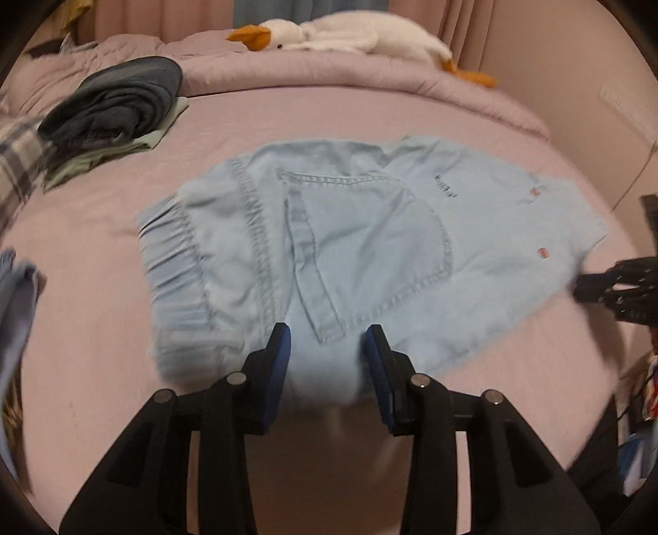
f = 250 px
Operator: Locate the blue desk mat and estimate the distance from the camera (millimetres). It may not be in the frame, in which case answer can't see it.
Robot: can't see it
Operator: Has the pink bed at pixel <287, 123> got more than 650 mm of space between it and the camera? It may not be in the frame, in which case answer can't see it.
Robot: No
